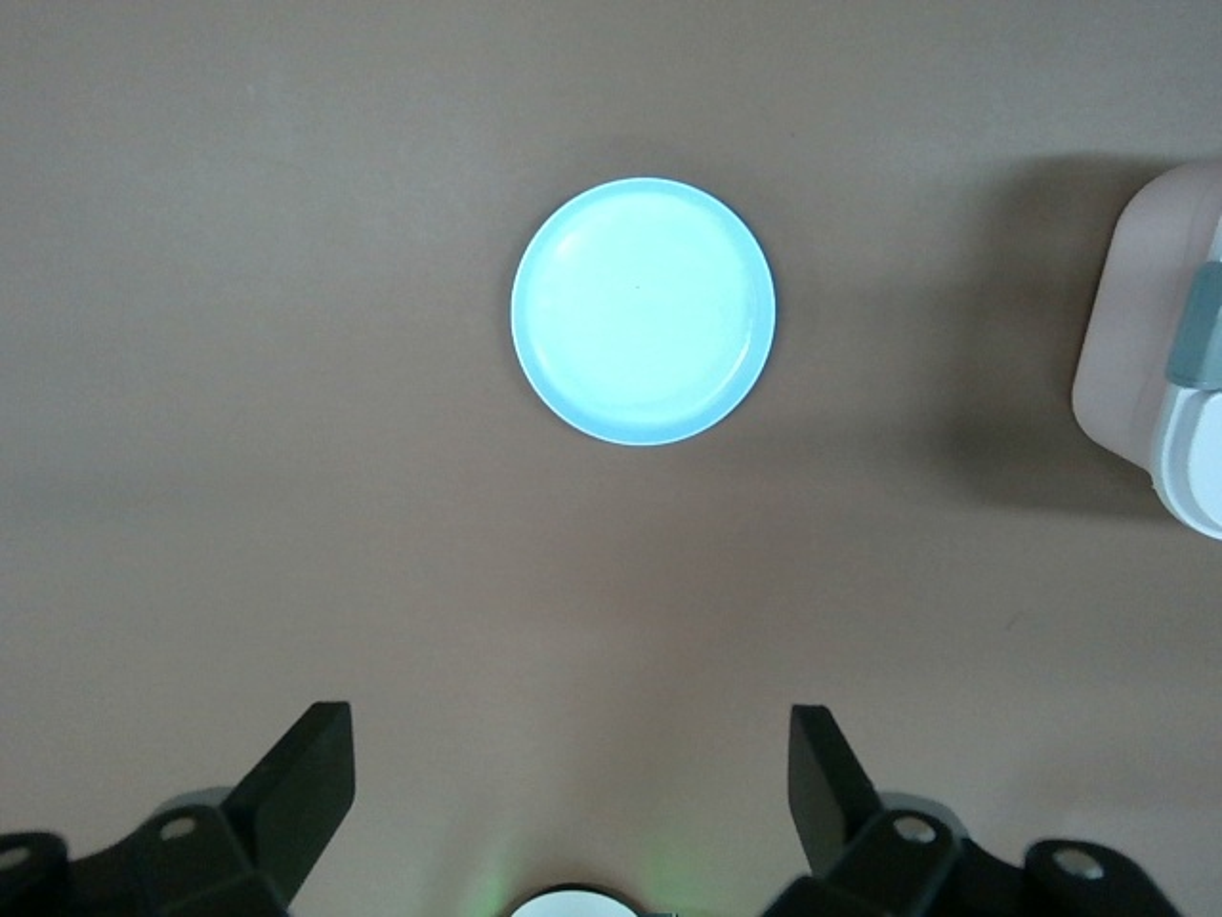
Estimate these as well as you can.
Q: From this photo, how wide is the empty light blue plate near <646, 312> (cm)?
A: 18.7 cm
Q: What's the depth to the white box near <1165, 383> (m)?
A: 0.417 m
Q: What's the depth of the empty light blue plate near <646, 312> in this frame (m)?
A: 0.534 m
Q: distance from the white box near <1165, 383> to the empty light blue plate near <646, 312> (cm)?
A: 32.0 cm
